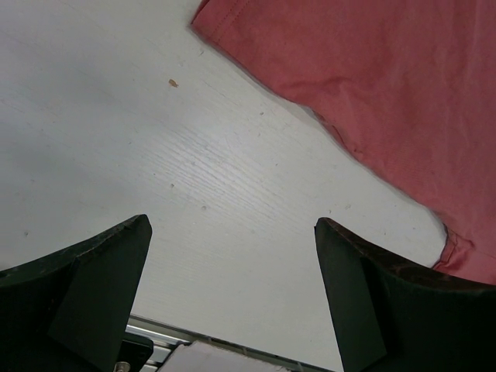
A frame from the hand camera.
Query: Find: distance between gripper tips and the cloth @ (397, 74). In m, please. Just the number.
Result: 0.204
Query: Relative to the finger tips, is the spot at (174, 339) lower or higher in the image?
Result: lower
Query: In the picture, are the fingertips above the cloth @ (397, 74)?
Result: no
